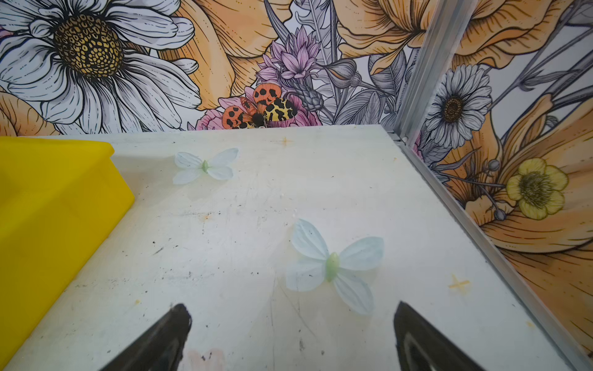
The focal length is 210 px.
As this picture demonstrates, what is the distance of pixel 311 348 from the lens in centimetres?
16.5

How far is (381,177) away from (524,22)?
8.84 inches

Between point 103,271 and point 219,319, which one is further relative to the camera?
point 103,271

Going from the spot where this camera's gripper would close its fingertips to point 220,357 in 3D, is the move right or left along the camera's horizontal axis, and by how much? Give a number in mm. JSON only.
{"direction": "left", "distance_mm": 55}

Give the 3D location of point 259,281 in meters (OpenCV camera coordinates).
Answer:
(-0.031, 0.080, 0.202)

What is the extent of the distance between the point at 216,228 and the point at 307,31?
1.056ft

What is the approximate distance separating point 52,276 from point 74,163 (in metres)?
0.10

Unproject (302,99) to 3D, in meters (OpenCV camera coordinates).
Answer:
(0.022, -0.172, 0.405)

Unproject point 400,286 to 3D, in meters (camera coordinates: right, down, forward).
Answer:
(0.105, 0.083, 0.199)

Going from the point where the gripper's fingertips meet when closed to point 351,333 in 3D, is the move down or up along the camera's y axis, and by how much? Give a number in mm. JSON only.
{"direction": "down", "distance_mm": 58}

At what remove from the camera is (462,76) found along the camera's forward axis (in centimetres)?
32.1

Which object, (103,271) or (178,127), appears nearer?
(103,271)

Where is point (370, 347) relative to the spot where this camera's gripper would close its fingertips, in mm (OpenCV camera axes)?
(64, 65, 71)

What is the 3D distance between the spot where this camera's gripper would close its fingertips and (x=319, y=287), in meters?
0.11

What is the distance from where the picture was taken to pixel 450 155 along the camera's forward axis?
35.2 cm

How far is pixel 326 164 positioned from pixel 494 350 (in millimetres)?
252

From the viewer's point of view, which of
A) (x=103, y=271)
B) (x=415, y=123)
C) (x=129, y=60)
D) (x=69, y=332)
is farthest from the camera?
(x=415, y=123)

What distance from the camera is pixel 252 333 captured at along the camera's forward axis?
0.17m

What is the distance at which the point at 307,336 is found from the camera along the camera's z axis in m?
0.17

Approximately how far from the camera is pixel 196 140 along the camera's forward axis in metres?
0.38

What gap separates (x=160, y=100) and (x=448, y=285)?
0.50m

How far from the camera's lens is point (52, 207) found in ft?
0.57

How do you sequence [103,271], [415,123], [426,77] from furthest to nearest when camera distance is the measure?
[415,123]
[426,77]
[103,271]

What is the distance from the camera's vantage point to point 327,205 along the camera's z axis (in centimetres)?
27.0

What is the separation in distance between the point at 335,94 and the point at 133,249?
395 millimetres

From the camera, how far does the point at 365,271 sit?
0.21 metres
